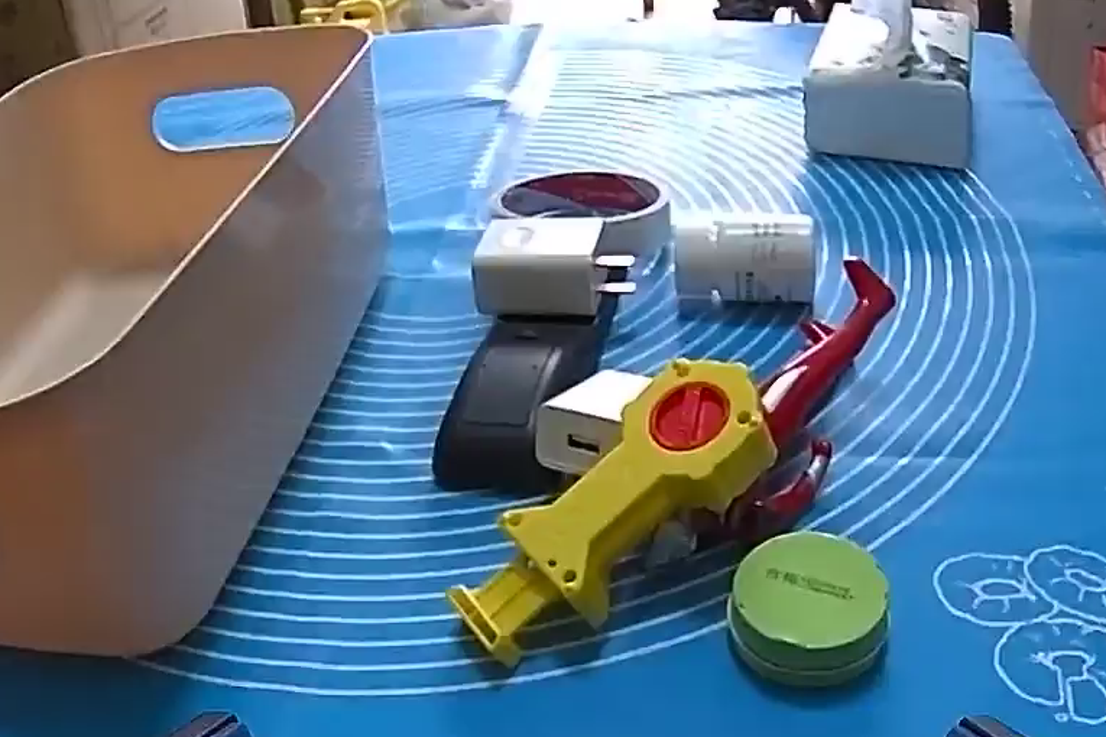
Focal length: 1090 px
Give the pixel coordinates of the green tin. (x=808, y=609)
